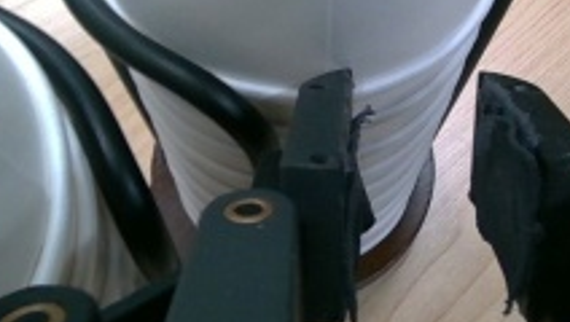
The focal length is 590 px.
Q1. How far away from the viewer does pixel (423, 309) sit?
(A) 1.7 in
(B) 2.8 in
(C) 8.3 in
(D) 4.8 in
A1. (C)

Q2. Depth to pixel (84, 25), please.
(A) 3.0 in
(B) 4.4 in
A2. (B)

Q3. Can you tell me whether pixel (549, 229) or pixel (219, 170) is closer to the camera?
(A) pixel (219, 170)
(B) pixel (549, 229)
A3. (B)

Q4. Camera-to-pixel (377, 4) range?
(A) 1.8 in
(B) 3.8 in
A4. (B)

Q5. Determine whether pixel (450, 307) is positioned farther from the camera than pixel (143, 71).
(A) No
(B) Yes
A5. (B)

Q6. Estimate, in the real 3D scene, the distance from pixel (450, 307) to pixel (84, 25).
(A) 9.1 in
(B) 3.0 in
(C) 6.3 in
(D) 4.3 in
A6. (C)

